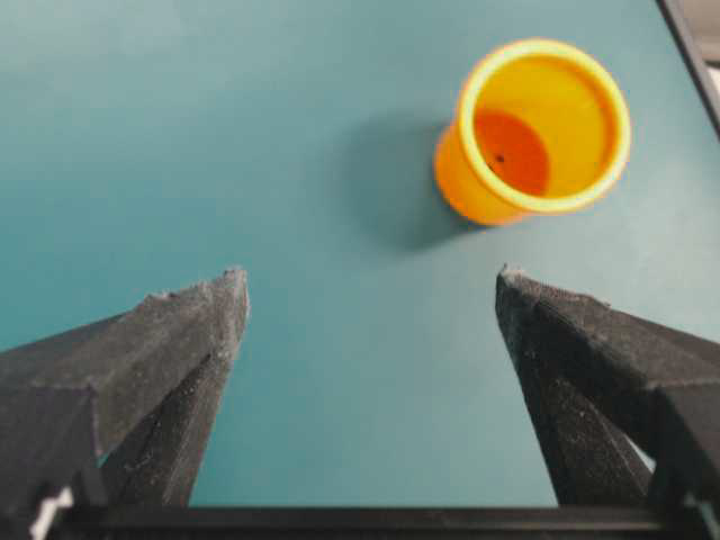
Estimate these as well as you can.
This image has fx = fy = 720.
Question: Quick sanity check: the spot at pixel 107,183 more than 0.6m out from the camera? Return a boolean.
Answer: false

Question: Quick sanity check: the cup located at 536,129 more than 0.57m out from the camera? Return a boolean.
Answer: false

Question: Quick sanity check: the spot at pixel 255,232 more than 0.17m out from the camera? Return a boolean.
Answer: true

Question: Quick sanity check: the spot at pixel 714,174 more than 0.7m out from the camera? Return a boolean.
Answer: false

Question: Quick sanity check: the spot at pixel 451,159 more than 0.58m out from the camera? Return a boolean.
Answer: false

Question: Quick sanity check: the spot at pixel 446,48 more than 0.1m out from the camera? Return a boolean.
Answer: true

